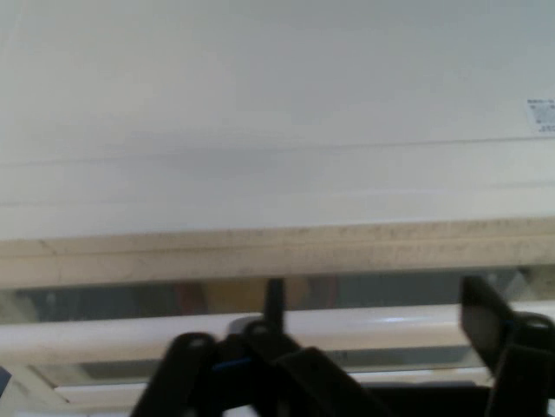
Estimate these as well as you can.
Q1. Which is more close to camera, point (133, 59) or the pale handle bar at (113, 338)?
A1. The pale handle bar at (113, 338).

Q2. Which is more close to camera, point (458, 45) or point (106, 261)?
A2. Point (106, 261).

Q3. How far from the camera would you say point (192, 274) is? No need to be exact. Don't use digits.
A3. Thirty centimetres.

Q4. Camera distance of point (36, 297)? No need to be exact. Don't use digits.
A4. Thirty-two centimetres.

